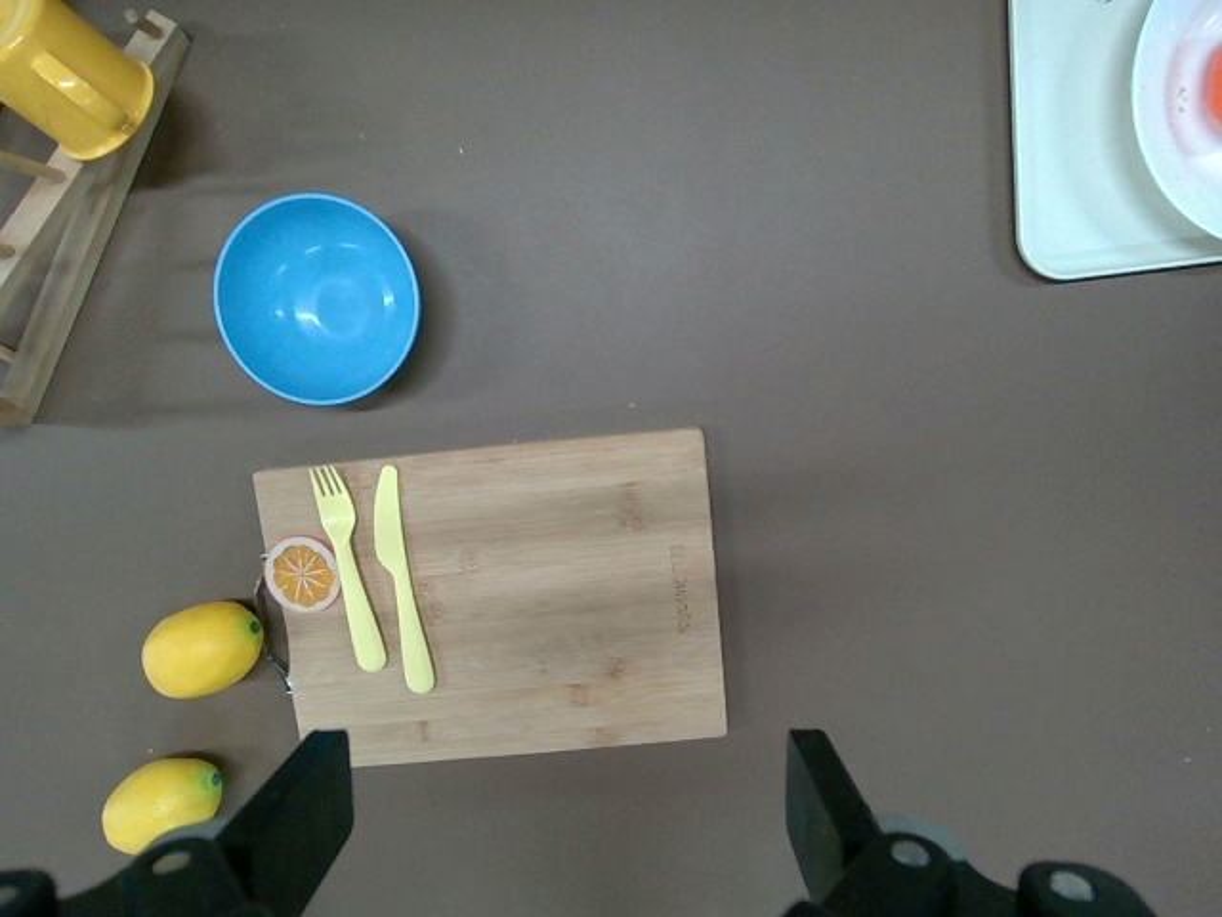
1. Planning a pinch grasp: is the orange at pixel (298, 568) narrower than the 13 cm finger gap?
Yep.
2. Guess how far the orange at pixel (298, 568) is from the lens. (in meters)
It's 0.544 m away.
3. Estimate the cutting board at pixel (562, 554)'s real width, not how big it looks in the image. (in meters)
Best guess: 0.323 m.
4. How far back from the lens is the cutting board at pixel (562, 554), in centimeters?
About 54.4 cm.
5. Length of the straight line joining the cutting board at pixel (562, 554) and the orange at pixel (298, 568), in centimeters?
Estimated: 19.5 cm.
